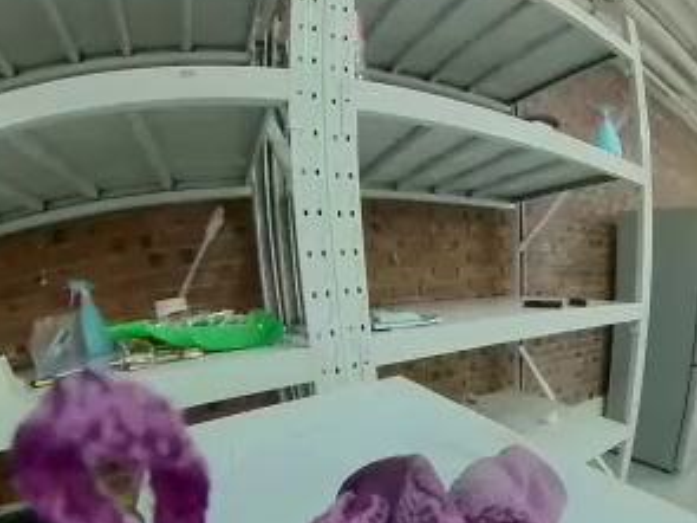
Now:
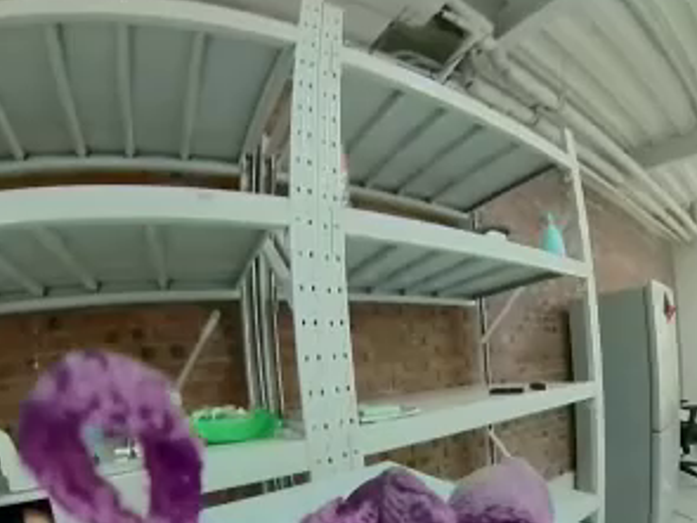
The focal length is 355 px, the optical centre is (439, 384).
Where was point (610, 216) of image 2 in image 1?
[670, 127]
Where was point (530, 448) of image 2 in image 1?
[561, 368]
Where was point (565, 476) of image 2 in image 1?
[595, 401]
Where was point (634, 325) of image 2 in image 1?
[687, 248]
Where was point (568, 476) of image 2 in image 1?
[597, 401]
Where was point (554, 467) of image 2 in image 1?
[584, 390]
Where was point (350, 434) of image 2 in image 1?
[361, 342]
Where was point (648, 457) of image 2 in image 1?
[684, 391]
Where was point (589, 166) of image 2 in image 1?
[651, 68]
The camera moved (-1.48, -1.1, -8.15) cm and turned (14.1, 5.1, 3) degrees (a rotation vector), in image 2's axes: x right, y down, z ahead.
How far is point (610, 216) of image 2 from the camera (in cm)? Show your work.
In image 1: (670, 127)
Lens distortion: too large to triangulate
Depth ≈ 283.5 cm
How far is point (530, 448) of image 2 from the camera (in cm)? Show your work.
In image 1: (561, 368)
Lens distortion: small
Without the rotation = (561, 368) rotated by (-14.1, -5.1, -3) degrees = (530, 450)
Parallax in y = 450 − 448 = 2 px, too small to triangulate
Depth ≈ 207.4 cm
